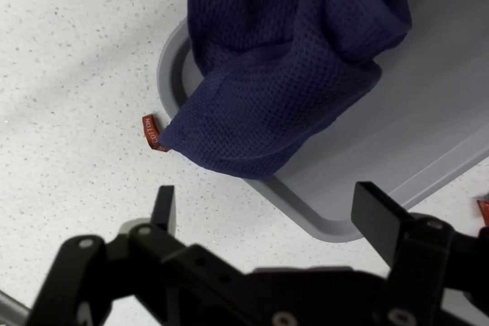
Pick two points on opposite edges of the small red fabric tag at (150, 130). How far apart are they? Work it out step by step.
Real size ≈ 3.6 cm
Endpoints: (144, 116), (160, 151)
Apparent size = √((160 - 144)² + (151 - 116)²) = 38 px
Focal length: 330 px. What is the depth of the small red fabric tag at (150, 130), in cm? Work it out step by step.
Depth = focal length · real size / apparent size = 330 · 3.6 / 38 = 31.3 cm
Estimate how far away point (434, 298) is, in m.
0.075
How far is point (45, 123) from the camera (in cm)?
28.9
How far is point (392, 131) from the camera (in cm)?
32.1
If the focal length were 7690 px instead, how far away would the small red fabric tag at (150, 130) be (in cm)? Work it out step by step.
Depth = focal length · real size / apparent size = 7690 · 3.6 / 38 = 728.5 cm
